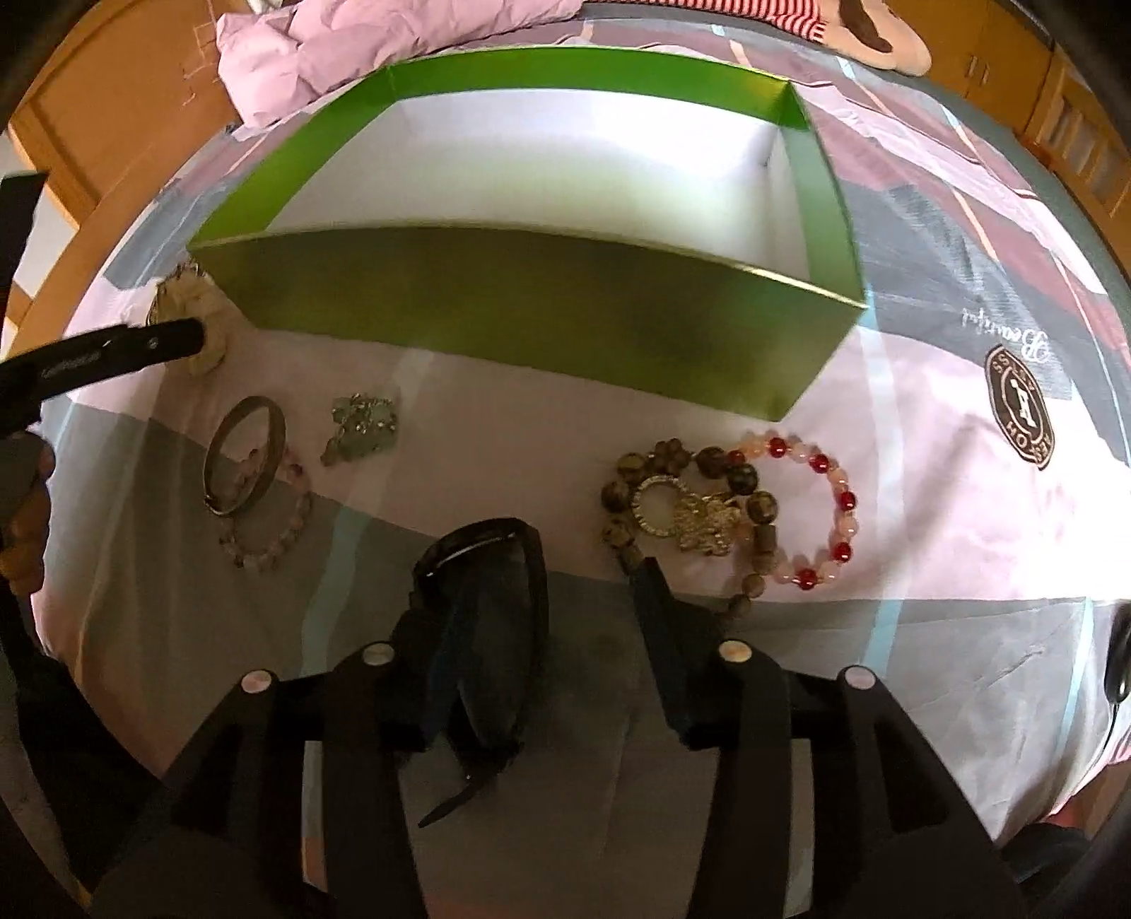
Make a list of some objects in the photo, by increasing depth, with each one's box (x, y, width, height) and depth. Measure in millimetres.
1. red and pink bead bracelet: [727, 435, 132, 156]; 134 mm
2. brown bead bracelet: [601, 438, 178, 181]; 143 mm
3. black sunglasses: [411, 518, 138, 310]; 144 mm
4. silver bangle: [202, 396, 84, 121]; 161 mm
5. pink bead bracelet: [219, 447, 93, 126]; 166 mm
6. green box: [189, 47, 676, 373]; 199 mm

